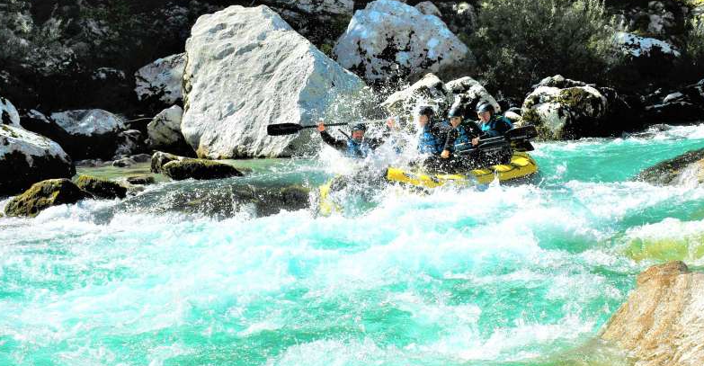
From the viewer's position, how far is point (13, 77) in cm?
1575

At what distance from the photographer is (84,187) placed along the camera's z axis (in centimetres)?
1030

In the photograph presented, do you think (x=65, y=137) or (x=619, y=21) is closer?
(x=65, y=137)

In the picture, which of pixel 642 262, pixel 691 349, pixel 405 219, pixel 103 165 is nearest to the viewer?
pixel 691 349

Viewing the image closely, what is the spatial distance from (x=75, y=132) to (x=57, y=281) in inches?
315

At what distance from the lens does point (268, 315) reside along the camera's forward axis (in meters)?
5.75

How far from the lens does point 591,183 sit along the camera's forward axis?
998 cm

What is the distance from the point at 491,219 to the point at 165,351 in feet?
13.0

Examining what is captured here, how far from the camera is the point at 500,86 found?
668 inches

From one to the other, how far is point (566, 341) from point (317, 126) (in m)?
6.83

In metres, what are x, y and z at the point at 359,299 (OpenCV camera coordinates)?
(0.06, 0.88, 5.94)

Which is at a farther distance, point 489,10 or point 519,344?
point 489,10

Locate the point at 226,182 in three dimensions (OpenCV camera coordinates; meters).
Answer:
(-1.70, -0.01, 10.78)

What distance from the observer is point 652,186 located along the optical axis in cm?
945

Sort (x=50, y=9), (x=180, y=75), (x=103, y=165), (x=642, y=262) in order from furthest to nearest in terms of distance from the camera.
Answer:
(x=50, y=9) → (x=180, y=75) → (x=103, y=165) → (x=642, y=262)

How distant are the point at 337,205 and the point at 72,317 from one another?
3.53m

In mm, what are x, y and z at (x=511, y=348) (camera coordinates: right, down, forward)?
(970, 1008, 4739)

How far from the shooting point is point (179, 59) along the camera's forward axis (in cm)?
1665

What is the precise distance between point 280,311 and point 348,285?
28.3 inches

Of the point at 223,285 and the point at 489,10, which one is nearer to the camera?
the point at 223,285

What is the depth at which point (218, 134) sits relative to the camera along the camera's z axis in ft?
44.3

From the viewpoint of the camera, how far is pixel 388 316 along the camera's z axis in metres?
5.51

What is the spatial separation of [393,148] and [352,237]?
3.69 meters
